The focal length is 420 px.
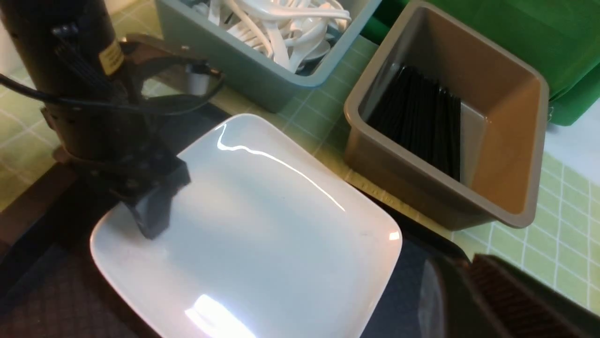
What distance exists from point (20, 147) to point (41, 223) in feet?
0.338

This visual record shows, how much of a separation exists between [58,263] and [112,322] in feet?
0.221

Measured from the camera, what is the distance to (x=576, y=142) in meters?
0.708

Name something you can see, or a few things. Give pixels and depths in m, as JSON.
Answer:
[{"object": "black tray", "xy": [42, 300], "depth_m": 0.332}]

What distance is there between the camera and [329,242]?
444mm

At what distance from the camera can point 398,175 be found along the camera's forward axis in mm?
470

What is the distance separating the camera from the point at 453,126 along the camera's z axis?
0.606m

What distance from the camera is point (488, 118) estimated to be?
651 millimetres

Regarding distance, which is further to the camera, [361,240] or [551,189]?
[551,189]

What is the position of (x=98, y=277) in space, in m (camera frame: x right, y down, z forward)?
(-0.173, 0.083, 0.353)

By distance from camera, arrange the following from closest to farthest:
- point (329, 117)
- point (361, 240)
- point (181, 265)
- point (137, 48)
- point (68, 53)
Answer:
point (68, 53)
point (137, 48)
point (181, 265)
point (361, 240)
point (329, 117)

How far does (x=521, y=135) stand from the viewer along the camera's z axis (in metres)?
0.553

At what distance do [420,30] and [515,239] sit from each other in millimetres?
318

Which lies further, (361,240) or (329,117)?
(329,117)

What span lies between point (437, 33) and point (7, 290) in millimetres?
586

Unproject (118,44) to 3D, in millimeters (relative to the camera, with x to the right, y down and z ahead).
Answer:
(-128, -89, 287)

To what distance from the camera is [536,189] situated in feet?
1.524

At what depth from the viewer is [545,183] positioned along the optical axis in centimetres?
62.3
